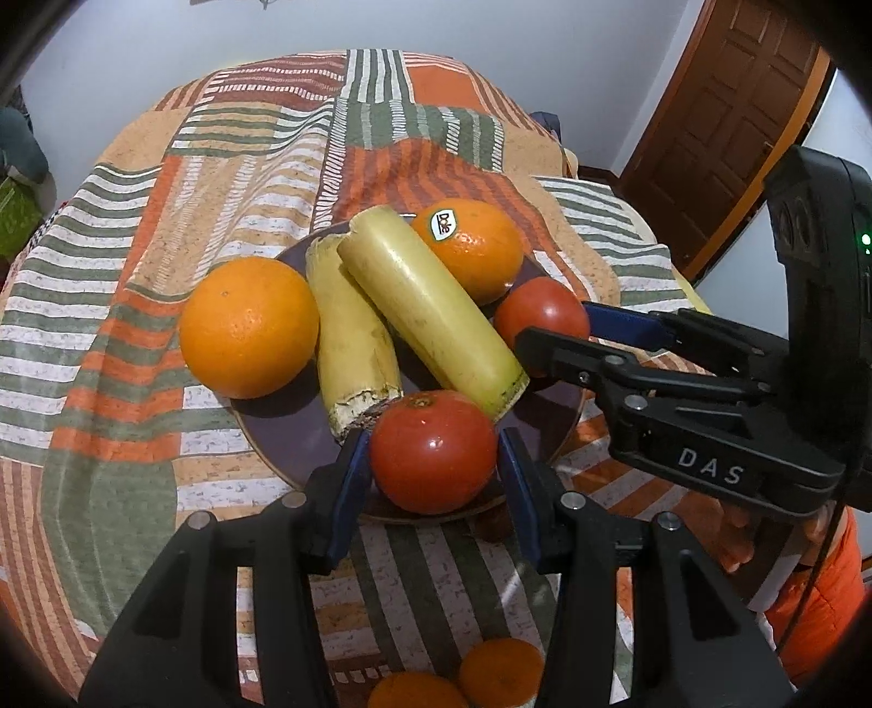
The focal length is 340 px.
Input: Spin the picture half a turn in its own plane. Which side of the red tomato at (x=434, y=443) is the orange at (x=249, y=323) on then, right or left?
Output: right
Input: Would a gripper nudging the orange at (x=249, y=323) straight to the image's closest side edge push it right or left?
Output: left
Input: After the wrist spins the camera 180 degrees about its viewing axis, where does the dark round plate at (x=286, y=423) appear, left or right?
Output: right
